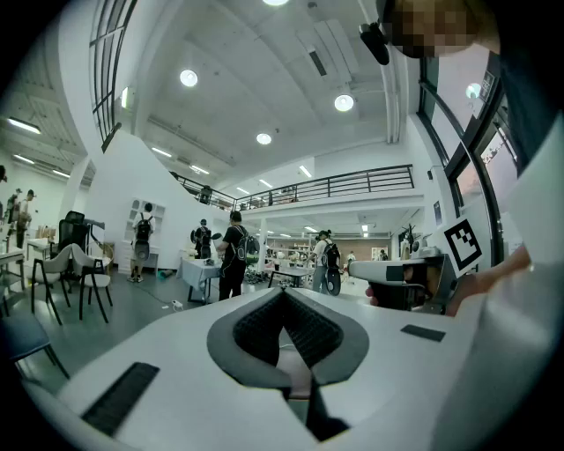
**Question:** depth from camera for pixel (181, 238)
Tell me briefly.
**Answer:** 3.81 meters.

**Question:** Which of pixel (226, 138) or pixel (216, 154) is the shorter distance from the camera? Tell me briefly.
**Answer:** Pixel (226, 138) is in front.

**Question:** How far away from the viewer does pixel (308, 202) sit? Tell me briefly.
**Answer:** The camera is 4.74 meters from pixel (308, 202).

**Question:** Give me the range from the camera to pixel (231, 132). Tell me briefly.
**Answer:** Pixel (231, 132) sits about 5.38 meters away.

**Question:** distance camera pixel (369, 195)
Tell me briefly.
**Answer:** It's about 3.69 meters away.

